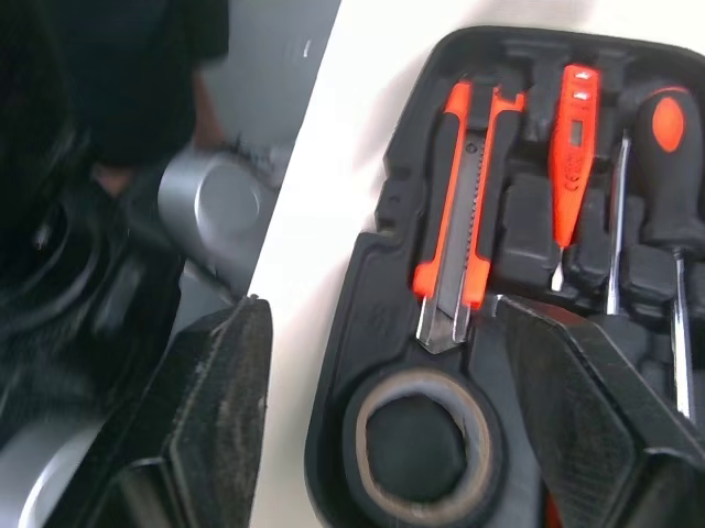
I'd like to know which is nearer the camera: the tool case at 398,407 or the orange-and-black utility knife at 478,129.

The tool case is closer to the camera.

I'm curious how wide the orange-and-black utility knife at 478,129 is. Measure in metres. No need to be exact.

That'd be about 0.03 m.

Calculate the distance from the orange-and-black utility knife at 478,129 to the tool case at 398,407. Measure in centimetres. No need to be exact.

Around 13 cm, point to point.

